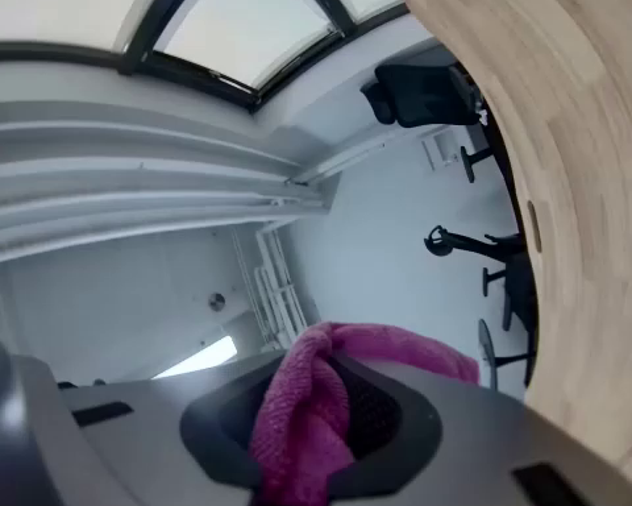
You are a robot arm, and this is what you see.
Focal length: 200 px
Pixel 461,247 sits one hundred three centimetres from the camera.
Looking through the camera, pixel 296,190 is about one hundred eighty-four centimetres away.
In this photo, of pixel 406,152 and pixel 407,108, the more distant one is pixel 406,152.
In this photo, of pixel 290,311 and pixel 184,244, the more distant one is pixel 290,311.
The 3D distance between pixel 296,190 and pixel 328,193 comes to fifty-two centimetres.
